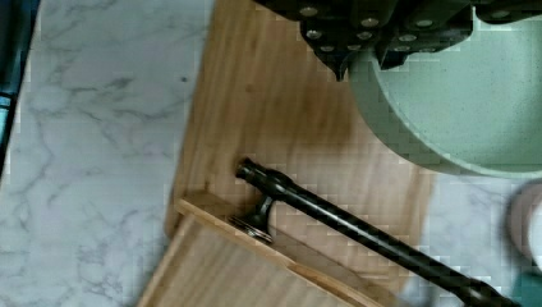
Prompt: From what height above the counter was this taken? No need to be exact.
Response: 48 centimeters

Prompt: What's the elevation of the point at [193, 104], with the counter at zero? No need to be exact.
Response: 2 centimeters

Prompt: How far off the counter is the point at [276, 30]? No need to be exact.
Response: 2 centimeters

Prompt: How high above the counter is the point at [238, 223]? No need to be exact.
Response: 11 centimeters

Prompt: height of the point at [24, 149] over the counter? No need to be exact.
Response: 0 centimeters

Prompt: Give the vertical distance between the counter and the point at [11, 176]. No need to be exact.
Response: 0 centimeters

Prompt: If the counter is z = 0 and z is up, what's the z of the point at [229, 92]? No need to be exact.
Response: 2 centimeters

